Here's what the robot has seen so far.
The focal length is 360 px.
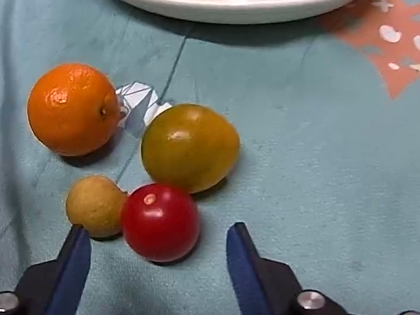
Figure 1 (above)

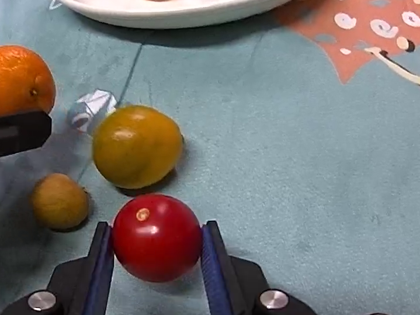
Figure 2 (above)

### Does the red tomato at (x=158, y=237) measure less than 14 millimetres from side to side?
Nope.

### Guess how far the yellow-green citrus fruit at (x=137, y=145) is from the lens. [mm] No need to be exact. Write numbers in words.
One hundred fifty-seven millimetres.

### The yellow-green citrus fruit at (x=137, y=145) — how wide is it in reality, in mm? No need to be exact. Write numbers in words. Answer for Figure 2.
Thirty-nine millimetres.

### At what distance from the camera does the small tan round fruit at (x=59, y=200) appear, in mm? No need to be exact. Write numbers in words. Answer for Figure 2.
One hundred sixty-two millimetres.

